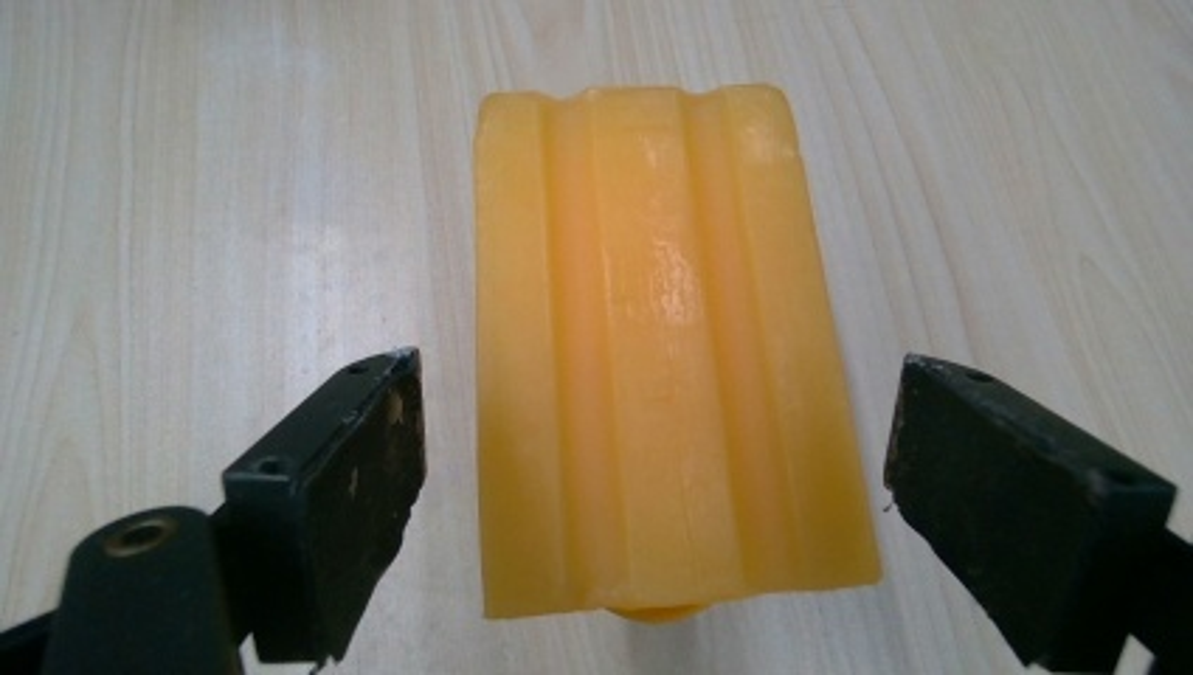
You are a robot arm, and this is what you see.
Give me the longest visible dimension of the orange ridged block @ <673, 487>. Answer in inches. 4.2 inches.
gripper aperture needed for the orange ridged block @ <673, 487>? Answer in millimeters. 70 millimeters.
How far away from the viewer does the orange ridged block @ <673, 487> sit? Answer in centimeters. 11.0 centimeters.
